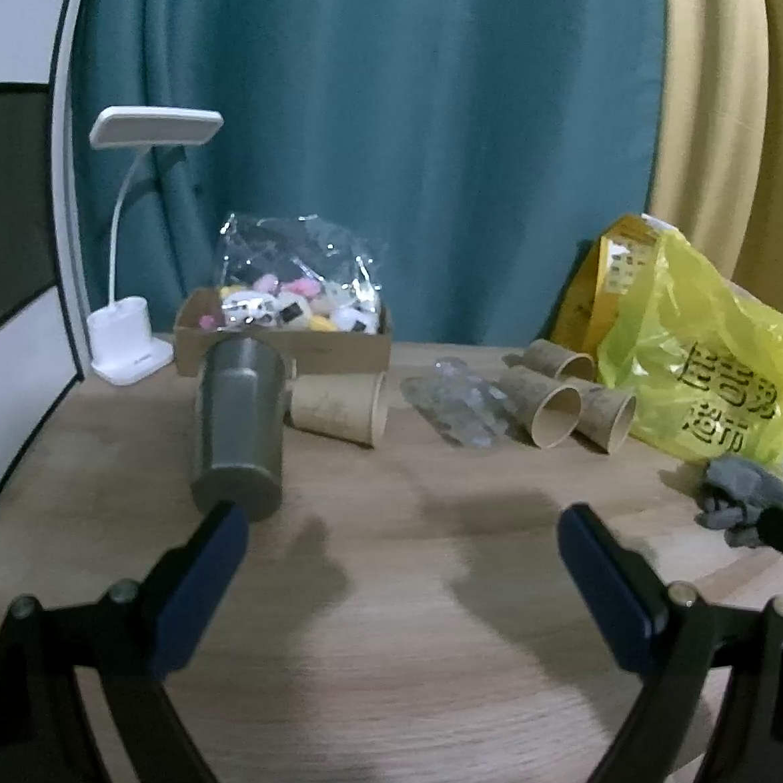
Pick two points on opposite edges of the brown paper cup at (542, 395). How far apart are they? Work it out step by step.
Actual size ≈ 9.3 cm
Edges: (524, 366), (567, 436)
Size in the image = √((567 - 524)² + (436 - 366)²) = 82 px
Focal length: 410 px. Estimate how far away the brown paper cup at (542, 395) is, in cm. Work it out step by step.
Distance = focal length · actual size / size in the image = 410 · 9.3 / 82 = 46.5 cm
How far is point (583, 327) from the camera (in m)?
0.545
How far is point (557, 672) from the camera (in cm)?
21.9
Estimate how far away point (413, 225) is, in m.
0.531
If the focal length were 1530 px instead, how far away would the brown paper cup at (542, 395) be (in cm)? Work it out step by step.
Distance = focal length · actual size / size in the image = 1530 · 9.3 / 82 = 173.5 cm
